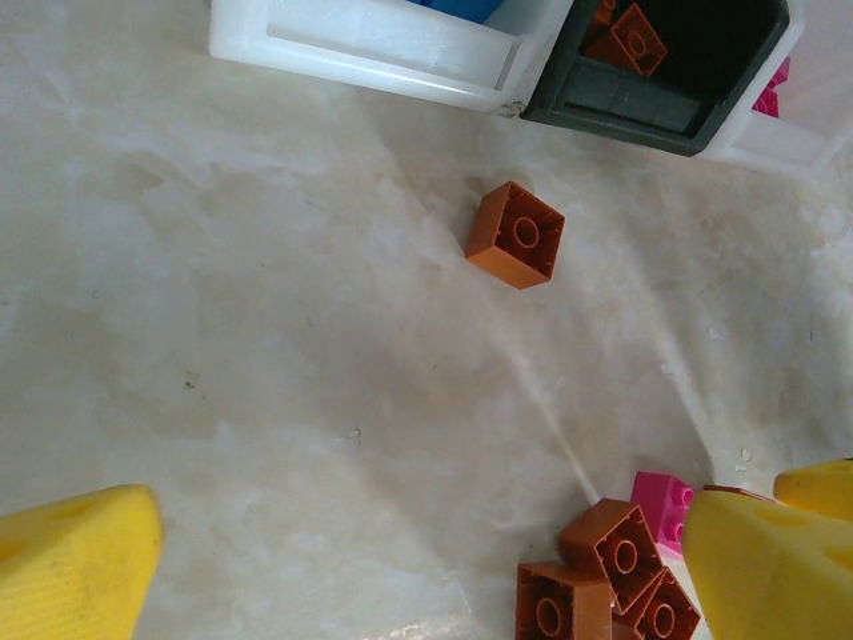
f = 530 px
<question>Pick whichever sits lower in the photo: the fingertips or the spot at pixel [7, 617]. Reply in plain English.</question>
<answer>The spot at pixel [7, 617] is lower in the photo.</answer>
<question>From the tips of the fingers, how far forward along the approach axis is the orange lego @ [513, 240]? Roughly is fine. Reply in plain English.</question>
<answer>The approach-axis offset between the TCP and the orange lego @ [513, 240] is 5 inches.</answer>
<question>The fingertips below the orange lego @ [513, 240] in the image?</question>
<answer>Yes.</answer>
